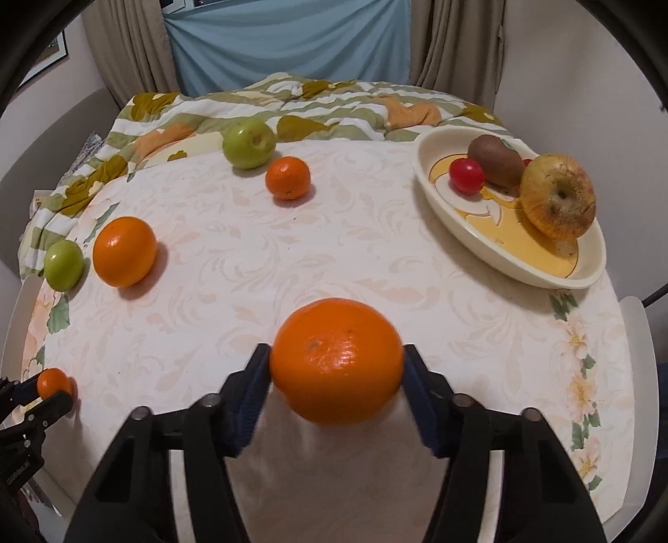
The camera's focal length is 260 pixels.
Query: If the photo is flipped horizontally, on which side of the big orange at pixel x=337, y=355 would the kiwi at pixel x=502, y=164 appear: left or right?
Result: left
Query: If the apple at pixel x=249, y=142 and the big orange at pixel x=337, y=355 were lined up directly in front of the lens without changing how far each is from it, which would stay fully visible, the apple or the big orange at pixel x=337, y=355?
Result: the big orange
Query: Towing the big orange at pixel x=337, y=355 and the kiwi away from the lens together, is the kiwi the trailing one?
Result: no
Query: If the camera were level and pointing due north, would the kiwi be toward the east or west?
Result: east
